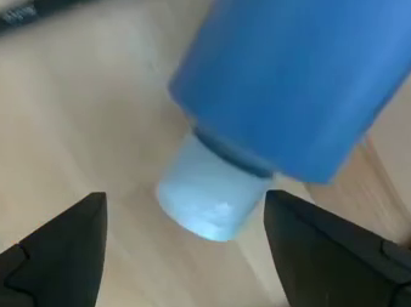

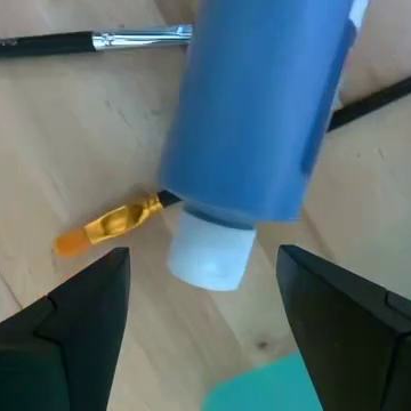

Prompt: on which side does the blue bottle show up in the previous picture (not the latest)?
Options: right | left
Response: right

